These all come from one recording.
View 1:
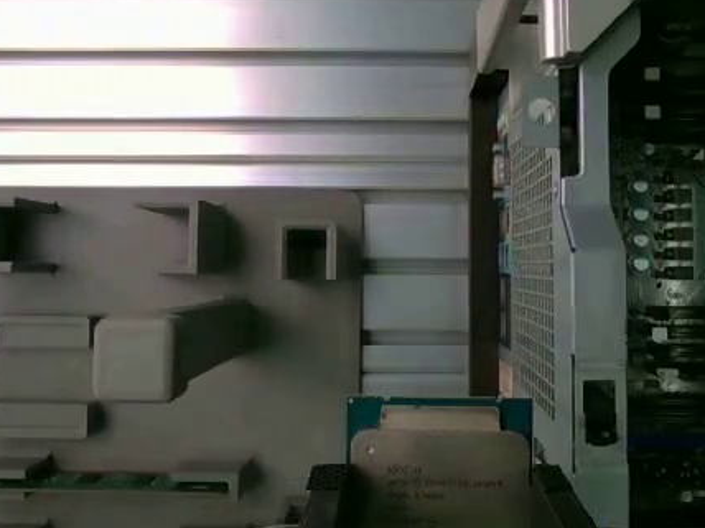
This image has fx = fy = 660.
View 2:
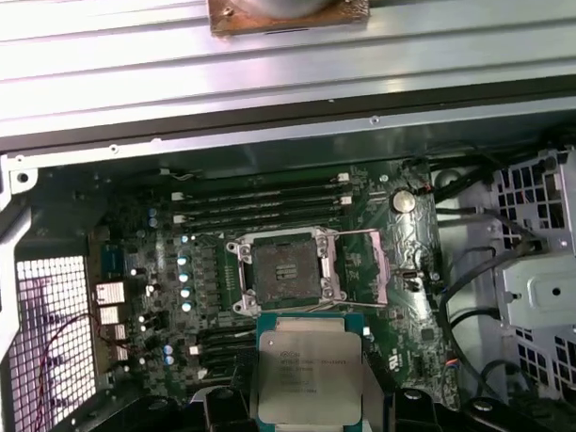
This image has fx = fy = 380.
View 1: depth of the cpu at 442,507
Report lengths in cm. 15.3 cm.
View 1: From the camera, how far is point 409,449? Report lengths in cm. 15.4 cm.
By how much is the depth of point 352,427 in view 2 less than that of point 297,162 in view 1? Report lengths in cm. 22.2 cm.
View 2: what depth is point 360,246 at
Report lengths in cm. 34.1 cm.
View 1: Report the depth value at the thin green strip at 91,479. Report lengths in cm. 36.5 cm.
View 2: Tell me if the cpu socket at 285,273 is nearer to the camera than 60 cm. Yes.
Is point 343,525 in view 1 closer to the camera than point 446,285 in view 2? Yes.
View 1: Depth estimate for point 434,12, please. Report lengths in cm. 36.8 cm.
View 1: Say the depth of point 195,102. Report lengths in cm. 37.8 cm.
